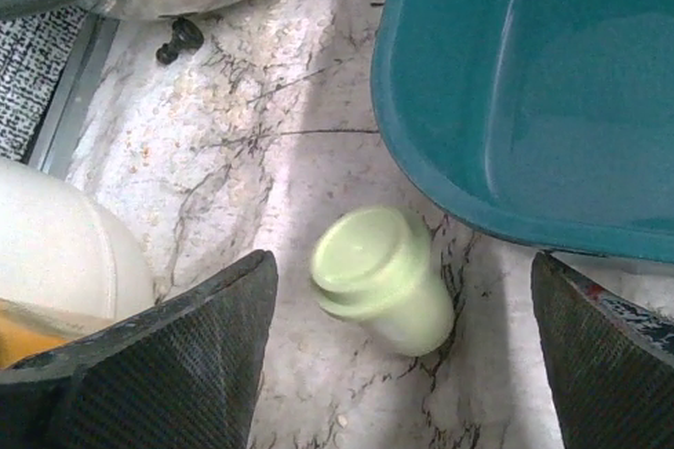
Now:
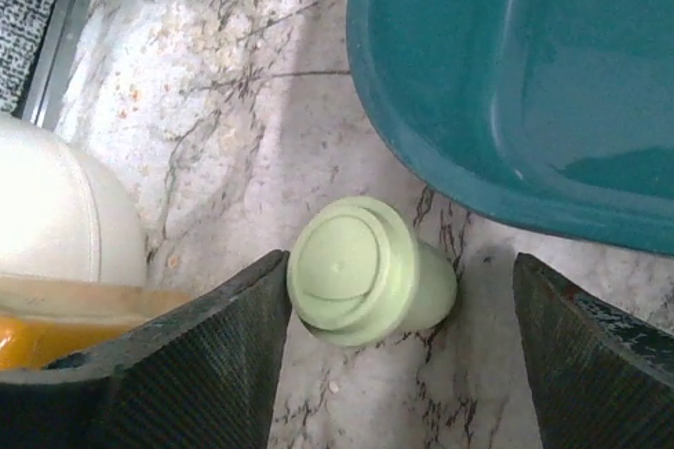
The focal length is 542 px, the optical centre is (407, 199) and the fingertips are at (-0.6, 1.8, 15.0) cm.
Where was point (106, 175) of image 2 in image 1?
[117, 223]
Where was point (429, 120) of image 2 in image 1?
[435, 154]
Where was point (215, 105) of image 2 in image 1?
[225, 160]
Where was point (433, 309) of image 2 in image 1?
[436, 324]
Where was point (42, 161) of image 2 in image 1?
[52, 203]
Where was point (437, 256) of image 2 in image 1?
[440, 281]
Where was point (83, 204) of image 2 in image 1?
[100, 248]
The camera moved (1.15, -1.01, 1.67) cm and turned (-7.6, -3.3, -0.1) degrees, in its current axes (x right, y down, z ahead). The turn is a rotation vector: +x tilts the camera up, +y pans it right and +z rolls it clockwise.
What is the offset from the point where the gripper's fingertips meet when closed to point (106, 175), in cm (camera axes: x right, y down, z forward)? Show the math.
Match in image 1: (117, 223)
Lens distortion: small
Without the rotation = (117, 223) rotated by (7.6, 3.3, 0.1) degrees = (155, 151)
Disparity in x = 155 - 106 = 49 px
Pixels from centre = 155 - 407 = -252 px
Depth = (focal length × move right - pixels from centre × move ahead) / disparity = (542 × 1.15 - (-252) × 1.67) / 49 = (623.3 - (-420.84)) / 49 = 1044.14 / 49 = 21.3 cm
Right of the camera = (x - centre x) × depth / focal length = (106 - 407) × 21.3 / 542 = -11.8 cm
Down from the camera = (y - centre y) × depth / focal length = (175 - 199) × 21.3 / 542 = -0.9 cm
Offset = (right, down, depth) - fingertips = (-11.8, -0.9, 21.3) - (-0.6, 1.8, 15.0) = (-11.2, -2.7, 6.3) cm
Between the fingers? no
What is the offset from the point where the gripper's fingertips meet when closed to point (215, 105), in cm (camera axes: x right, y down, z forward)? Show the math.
Match in image 1: (225, 160)
Lens distortion: small
Without the rotation = (225, 160) rotated by (7.6, 3.3, 0.1) degrees = (256, 88)
Disparity in x = 256 - 215 = 41 px
Pixels from centre = 256 - 407 = -151 px
Depth = (focal length × move right - pixels from centre × move ahead) / disparity = (542 × 1.15 - (-151) × 1.67) / 41 = (623.3 - (-252.17)) / 41 = 875.47 / 41 = 21.4 cm
Right of the camera = (x - centre x) × depth / focal length = (215 - 407) × 21.4 / 542 = -7.6 cm
Down from the camera = (y - centre y) × depth / focal length = (105 - 199) × 21.4 / 542 = -3.7 cm
Offset = (right, down, depth) - fingertips = (-7.6, -3.7, 21.4) - (-0.6, 1.8, 15.0) = (-7.0, -5.5, 6.4) cm
Between the fingers? no
